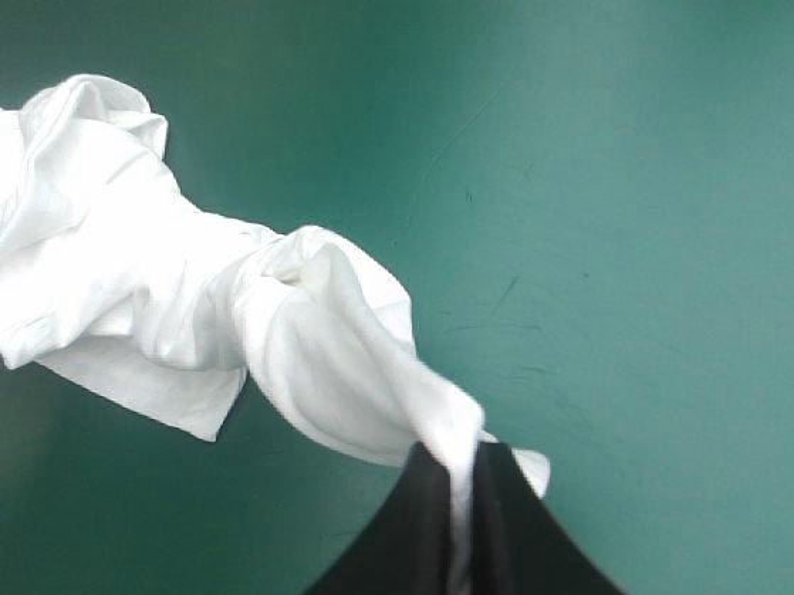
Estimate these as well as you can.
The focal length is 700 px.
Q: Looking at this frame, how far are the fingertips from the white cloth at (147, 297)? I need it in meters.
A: 0.206 meters
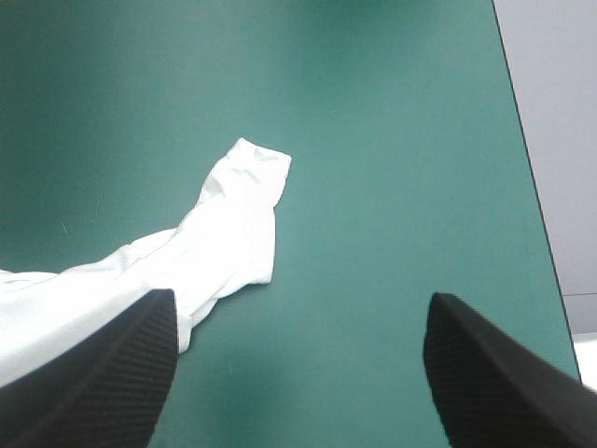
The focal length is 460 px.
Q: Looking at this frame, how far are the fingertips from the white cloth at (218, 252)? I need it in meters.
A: 0.238 meters
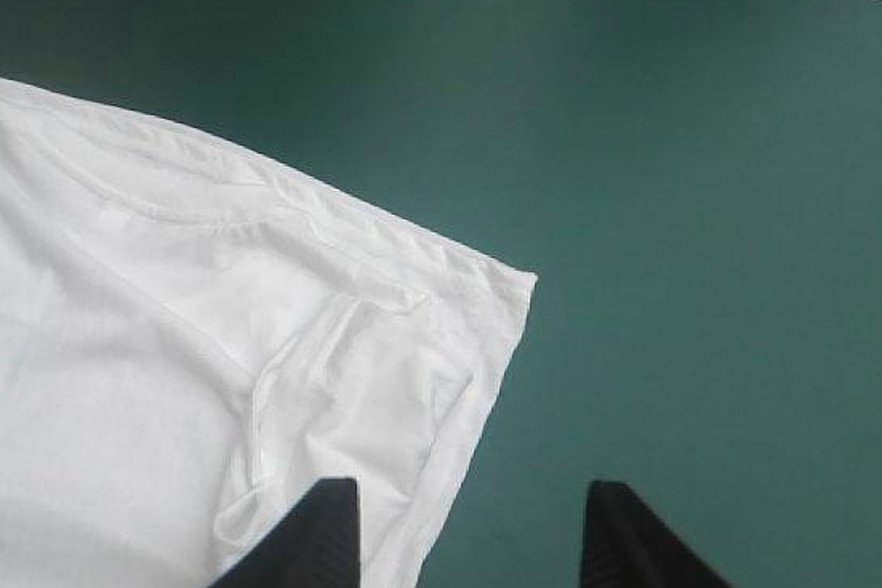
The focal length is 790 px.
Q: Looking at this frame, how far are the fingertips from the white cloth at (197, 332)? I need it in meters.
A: 0.333 meters
